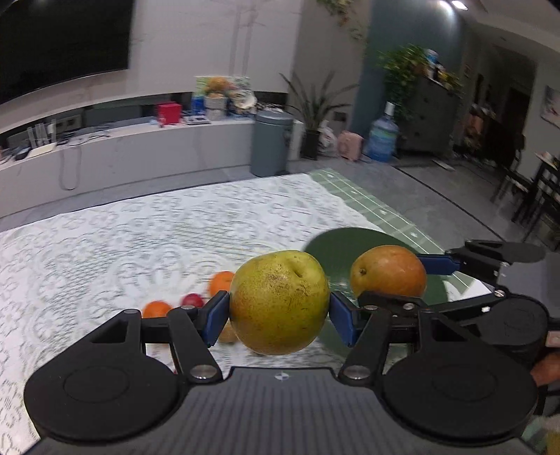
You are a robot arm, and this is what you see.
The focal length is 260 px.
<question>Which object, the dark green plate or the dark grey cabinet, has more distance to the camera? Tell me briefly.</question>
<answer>The dark grey cabinet lies farther out.</answer>
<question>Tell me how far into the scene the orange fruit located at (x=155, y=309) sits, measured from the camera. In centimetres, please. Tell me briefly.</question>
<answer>Roughly 25.4 centimetres from the viewpoint.</answer>
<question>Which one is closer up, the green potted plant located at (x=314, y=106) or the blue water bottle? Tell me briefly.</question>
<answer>The closer one is the green potted plant.</answer>
